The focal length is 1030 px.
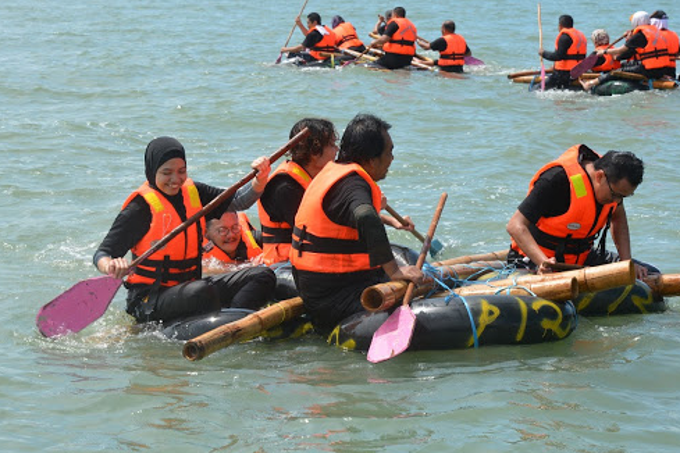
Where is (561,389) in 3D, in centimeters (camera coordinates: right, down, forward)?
(124, 91, 579)

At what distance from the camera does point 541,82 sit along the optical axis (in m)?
18.2

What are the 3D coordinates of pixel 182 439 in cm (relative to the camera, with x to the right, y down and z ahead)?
(-78, 106, 514)

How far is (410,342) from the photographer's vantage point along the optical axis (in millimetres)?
6123

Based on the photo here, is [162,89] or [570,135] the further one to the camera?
[162,89]

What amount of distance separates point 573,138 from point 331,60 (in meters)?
7.78

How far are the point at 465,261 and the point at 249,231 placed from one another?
5.86ft

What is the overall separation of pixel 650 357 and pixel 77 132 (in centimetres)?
1026

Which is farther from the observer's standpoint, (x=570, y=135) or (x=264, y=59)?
(x=264, y=59)

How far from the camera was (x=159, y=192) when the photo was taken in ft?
21.2

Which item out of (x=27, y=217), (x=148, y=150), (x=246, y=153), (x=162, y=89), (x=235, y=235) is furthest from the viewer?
(x=162, y=89)

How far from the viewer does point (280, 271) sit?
7.11 metres

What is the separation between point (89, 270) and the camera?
8.78 metres

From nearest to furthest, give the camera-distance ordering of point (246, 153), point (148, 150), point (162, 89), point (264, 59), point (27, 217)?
point (148, 150)
point (27, 217)
point (246, 153)
point (162, 89)
point (264, 59)

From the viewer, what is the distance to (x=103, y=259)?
6188 millimetres

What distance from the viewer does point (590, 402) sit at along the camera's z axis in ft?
18.4

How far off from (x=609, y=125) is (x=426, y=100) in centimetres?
349

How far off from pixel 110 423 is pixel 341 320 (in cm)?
164

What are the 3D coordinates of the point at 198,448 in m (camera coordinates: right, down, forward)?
(-0.69, 1.08, 5.04)

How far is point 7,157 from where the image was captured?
12946mm

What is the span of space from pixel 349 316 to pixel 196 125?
9747 millimetres

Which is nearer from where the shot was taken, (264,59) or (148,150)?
(148,150)

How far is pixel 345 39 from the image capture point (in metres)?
21.8
